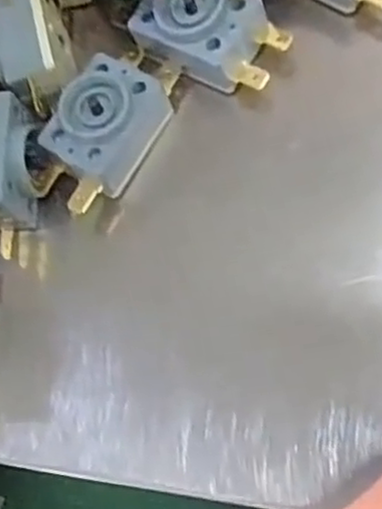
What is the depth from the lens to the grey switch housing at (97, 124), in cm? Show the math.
Edges: (154, 77), (70, 211)
Real size parallel to the image plane: about 5.1 cm
Size in the image = sqrt((154 - 70)^2 + (211 - 77)^2) = 158 px
Focal length: about 740 px
Depth = focal length * real size / size in the image = 740 * 5.1 / 158 = 23.9 cm
